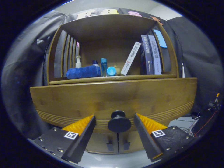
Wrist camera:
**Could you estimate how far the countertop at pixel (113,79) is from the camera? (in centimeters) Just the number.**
24.2

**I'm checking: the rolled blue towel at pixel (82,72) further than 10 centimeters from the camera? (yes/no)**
yes

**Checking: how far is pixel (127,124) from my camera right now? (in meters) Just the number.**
0.123

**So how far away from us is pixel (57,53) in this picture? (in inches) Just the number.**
21.1

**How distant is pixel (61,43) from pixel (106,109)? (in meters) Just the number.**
0.836

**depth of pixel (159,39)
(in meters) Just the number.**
0.600

